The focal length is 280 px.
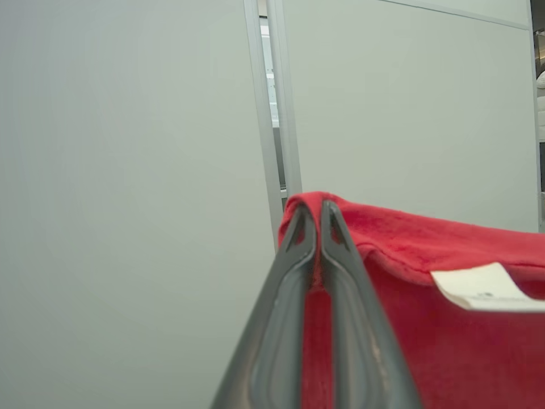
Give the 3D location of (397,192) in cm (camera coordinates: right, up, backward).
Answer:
(35.3, 3.5, -74.0)

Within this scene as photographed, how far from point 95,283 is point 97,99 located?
33.0cm

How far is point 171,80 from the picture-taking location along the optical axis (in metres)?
0.546

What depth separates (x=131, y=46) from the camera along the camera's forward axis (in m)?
0.521

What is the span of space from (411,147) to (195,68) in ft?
1.951

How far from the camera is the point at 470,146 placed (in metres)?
0.823

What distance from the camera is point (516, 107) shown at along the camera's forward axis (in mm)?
893

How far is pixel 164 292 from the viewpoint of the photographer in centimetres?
57.7

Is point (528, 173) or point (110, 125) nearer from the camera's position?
point (110, 125)

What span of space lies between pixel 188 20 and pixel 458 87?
802 mm

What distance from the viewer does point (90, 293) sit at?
1.767 ft

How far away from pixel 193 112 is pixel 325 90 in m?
0.312

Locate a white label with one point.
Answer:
(490, 289)

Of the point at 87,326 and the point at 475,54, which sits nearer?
the point at 87,326

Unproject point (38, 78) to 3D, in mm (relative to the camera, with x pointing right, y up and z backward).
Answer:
(-380, 207, -476)

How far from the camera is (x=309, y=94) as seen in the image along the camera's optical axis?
0.644 meters

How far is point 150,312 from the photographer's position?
571 millimetres

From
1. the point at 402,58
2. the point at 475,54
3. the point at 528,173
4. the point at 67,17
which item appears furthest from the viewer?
the point at 528,173
